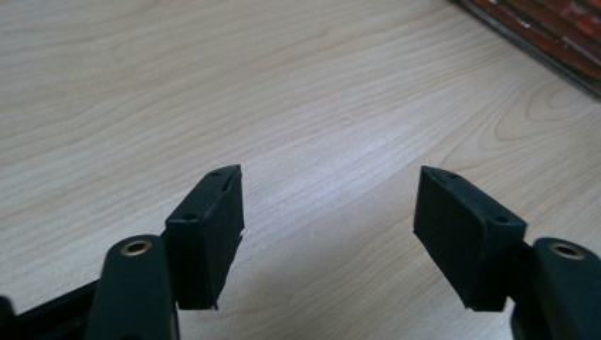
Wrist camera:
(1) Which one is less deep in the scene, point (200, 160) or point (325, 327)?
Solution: point (325, 327)
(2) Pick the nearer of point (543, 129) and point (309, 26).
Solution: point (543, 129)
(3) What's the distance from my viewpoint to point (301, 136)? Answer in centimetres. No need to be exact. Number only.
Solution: 16
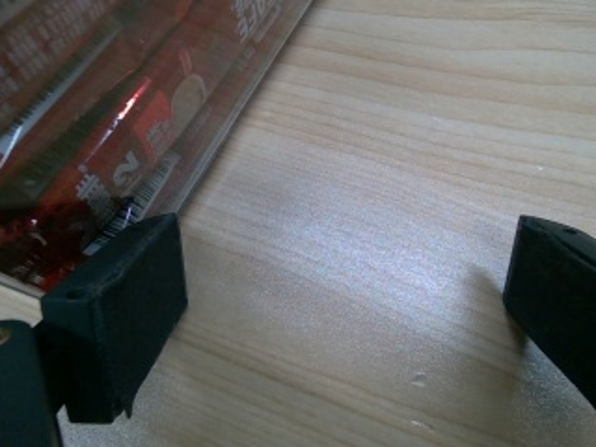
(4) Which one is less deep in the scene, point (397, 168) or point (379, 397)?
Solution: point (379, 397)
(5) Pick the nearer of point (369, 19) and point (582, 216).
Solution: point (582, 216)
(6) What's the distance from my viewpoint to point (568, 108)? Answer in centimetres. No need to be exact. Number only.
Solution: 12
